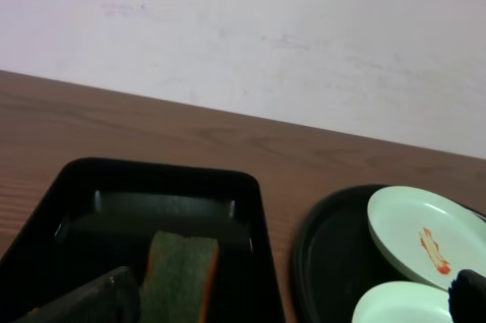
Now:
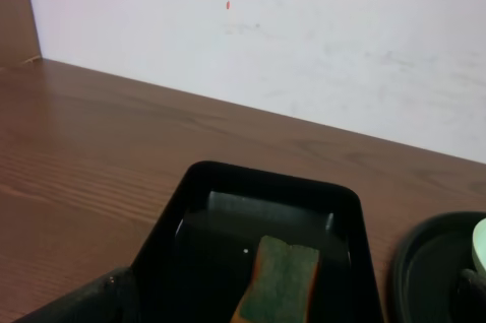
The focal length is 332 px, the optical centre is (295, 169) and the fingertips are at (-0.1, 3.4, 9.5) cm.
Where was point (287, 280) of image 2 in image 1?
[182, 275]
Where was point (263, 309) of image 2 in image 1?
[156, 308]
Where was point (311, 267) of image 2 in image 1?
[209, 257]
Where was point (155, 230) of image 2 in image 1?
[17, 240]
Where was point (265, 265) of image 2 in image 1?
[158, 262]
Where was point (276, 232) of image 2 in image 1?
[173, 226]
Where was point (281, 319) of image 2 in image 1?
[175, 316]
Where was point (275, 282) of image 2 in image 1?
[169, 279]
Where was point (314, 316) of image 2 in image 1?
[216, 306]
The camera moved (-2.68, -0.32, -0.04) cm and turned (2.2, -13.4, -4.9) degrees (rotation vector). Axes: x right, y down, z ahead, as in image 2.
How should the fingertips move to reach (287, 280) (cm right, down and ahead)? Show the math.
Same point in image 1: (182, 275)
Lens distortion: small
With the camera's turn undone = (182, 275) rotated by (-2.2, 13.4, 4.9) degrees = (254, 277)
Disparity in x = 254 - 287 = -33 px
Pixels from centre = 254 - 295 = -41 px
Depth = (focal length · move right - pixels from centre · move ahead) / disparity = (332 · (-2.68) - (-41) · (-0.04)) / (-33) = (-889.76 - 1.64) / (-33) = -891.4 / (-33) = 27.0 cm
Right of the camera = (x - centre x) · depth / focal length = (287 - 295) · 27.0 / 332 = -0.7 cm
Down from the camera = (y - centre y) · depth / focal length = (280 - 169) · 27.0 / 332 = 9.0 cm
Offset = (right, down, depth) - fingertips = (-0.7, 9.0, 27.0) - (-0.1, 3.4, 9.5) = (-0.6, 5.6, 17.5) cm
Is that point where the fingertips would close? no
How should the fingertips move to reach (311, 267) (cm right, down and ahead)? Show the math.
Same point in image 1: (209, 257)
Lens distortion: small
With the camera's turn undone = (209, 257) rotated by (-2.2, 13.4, 4.9) degrees = (280, 263)
Disparity in x = 280 - 311 = -31 px
Pixels from centre = 280 - 295 = -15 px
Depth = (focal length · move right - pixels from centre · move ahead) / disparity = (332 · (-2.68) - (-15) · (-0.04)) / (-31) = (-889.76 - 0.6) / (-31) = -890.36 / (-31) = 28.7 cm
Right of the camera = (x - centre x) · depth / focal length = (311 - 295) · 28.7 / 332 = 1.4 cm
Down from the camera = (y - centre y) · depth / focal length = (267 - 169) · 28.7 / 332 = 8.5 cm
Offset = (right, down, depth) - fingertips = (1.4, 8.5, 28.7) - (-0.1, 3.4, 9.5) = (1.5, 5.1, 19.2) cm
Is that point where the fingertips would close? no
